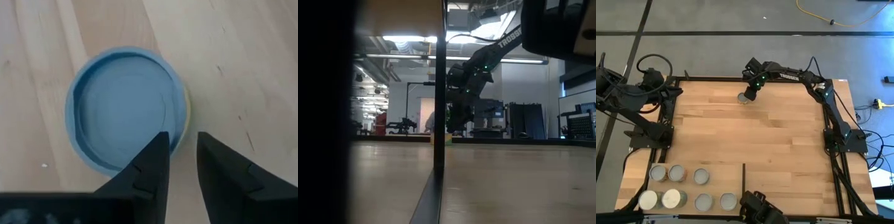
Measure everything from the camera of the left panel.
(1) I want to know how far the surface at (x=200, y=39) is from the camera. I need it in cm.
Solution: 14.2 cm
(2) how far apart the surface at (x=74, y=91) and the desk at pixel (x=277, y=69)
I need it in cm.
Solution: 11.1 cm
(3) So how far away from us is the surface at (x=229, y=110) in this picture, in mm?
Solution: 136 mm
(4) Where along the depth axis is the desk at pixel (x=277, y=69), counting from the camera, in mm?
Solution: 129 mm
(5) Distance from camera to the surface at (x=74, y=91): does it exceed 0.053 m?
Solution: Yes
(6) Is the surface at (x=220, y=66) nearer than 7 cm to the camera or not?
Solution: No
